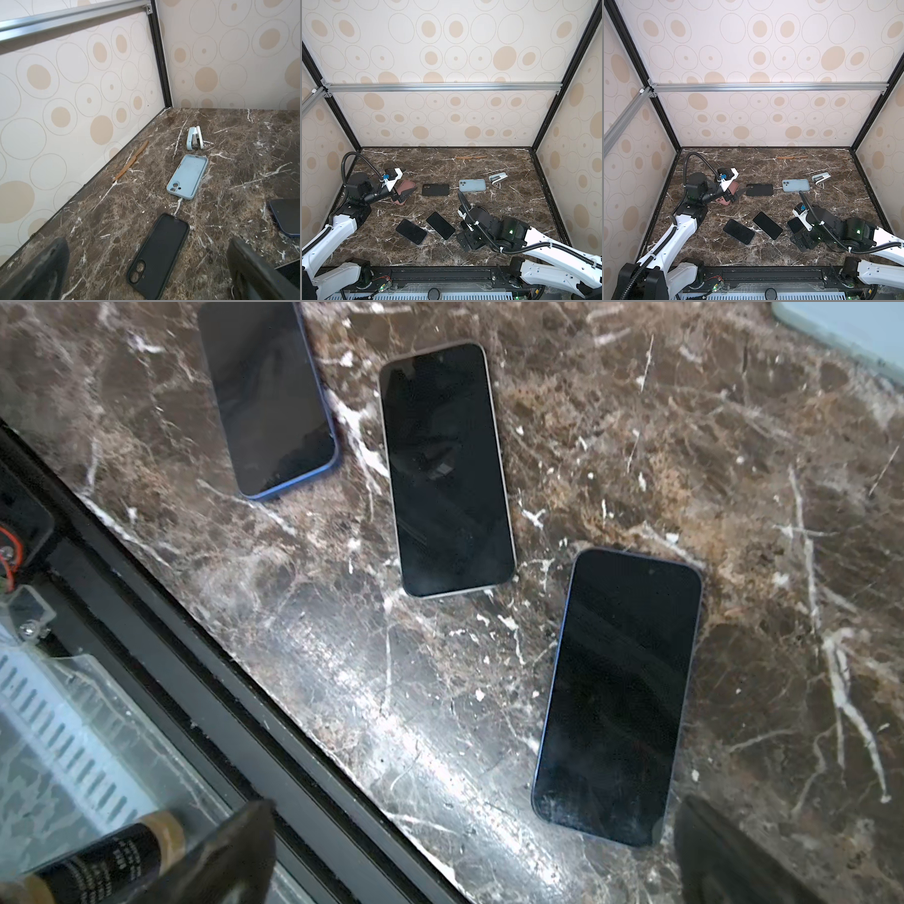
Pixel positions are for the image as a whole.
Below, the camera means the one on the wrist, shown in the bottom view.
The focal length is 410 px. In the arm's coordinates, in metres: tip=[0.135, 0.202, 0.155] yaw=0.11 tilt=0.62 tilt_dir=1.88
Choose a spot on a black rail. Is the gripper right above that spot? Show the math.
Black rail: at (211, 654)
Going straight down, the gripper lands at: (506, 716)
Gap right in the picture ≈ -0.190 m
Gap up in the picture ≈ 0.034 m
Picture right, in the arm's axes = (cos(yaw), sin(yaw)) = (cos(0.11), sin(0.11)) = (0.994, 0.110)
Picture up, in the arm's axes = (-sin(yaw), cos(yaw)) = (-0.110, 0.994)
Move = gap right × picture right + gap up × picture up = -0.190 × (0.994, 0.110) + 0.034 × (-0.110, 0.994) = (-0.193, 0.013) m
Goal = tip + move = (0.135, 0.202) + (-0.193, 0.013) = (-0.058, 0.215) m
Length of the move = √((-0.193)² + 0.013²) = 0.193 m
Lined up (within 0.02 m)? 0.193 ≥ 0.02, so no
